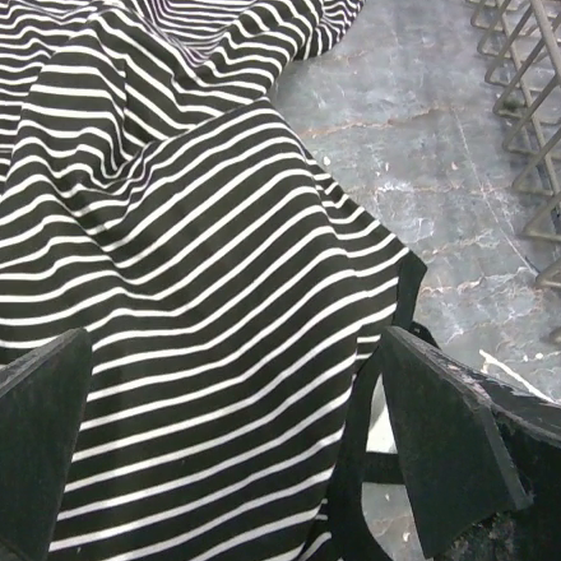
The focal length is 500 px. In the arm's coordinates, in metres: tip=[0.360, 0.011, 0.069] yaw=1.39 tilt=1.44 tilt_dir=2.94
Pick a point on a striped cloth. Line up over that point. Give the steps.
Striped cloth: pixel (147, 226)
Where the gripper would land: (226, 382)
Offset right in the image ≈ -0.033 m
Offset up in the image ≈ 0.059 m
Image right, in the arm's axes = (cos(yaw), sin(yaw)) = (cos(1.39), sin(1.39)) = (0.180, 0.984)
Image up, in the arm's axes = (-sin(yaw), cos(yaw)) = (-0.984, 0.180)
Move = offset right · image right + offset up · image up = -0.033 · (0.180, 0.984) + 0.059 · (-0.984, 0.180) = (-0.064, -0.022) m
Target = tip + move = (0.360, 0.011) + (-0.064, -0.022) = (0.296, -0.011) m
Distance to move = √((-0.064)² + (-0.022)²) = 0.068 m
Already lined up (within 0.02 m)? 0.068 ≥ 0.02, so no
